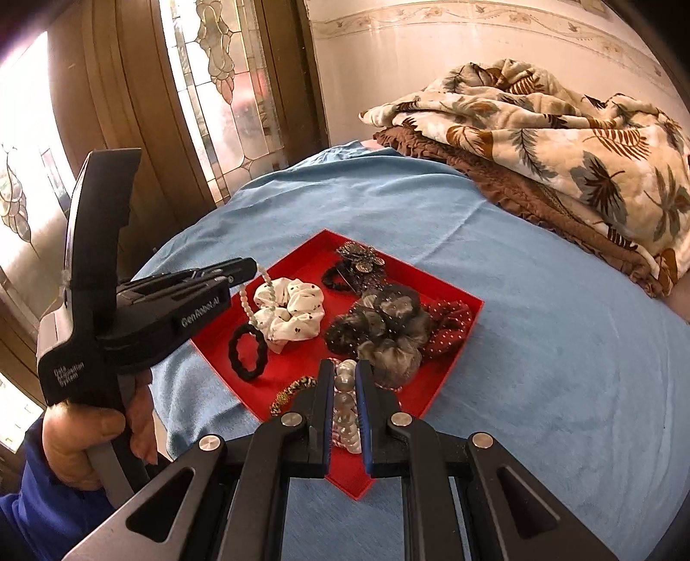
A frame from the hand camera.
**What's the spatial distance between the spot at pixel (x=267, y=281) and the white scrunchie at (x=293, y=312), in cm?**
Roughly 4.3 centimetres.

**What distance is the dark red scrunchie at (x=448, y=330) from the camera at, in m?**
It's roughly 0.241 metres from the lens.

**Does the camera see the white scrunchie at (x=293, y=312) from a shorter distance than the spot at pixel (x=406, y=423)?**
no

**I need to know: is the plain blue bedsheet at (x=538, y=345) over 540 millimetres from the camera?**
no

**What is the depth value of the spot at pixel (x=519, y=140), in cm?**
About 36.1 centimetres from the camera.

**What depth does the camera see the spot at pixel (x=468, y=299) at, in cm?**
It's 27.1 centimetres away.

